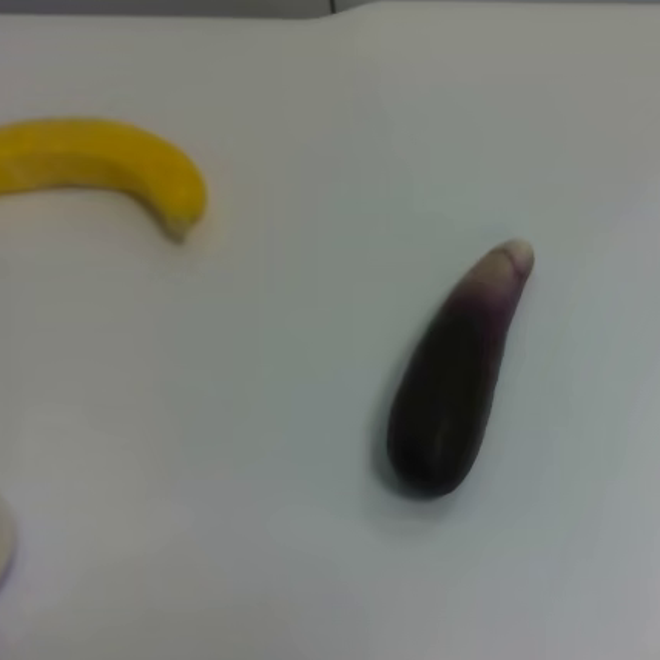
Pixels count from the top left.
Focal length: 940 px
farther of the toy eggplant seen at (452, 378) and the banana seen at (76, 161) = the banana
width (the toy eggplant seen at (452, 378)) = 4.0 centimetres
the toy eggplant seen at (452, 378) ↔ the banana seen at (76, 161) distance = 25.0 centimetres
